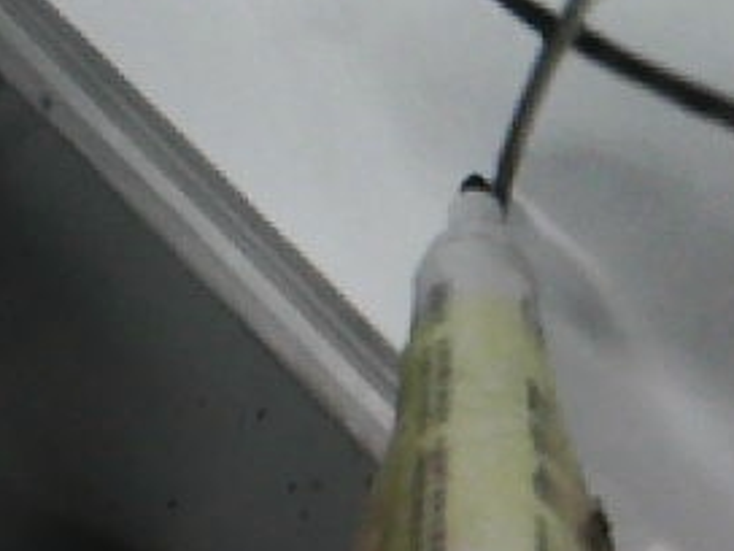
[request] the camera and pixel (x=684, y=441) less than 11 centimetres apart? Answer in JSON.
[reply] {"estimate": false}
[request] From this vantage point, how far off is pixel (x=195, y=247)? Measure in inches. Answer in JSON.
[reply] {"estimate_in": 9.3}
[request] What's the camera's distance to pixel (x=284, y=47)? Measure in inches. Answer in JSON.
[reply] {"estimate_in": 8.2}
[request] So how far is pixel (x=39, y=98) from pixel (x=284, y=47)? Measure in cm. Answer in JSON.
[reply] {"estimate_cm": 6.4}
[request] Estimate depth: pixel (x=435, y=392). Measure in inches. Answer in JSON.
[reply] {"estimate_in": 5.3}
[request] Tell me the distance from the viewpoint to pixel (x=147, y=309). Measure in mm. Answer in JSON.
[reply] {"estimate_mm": 1164}
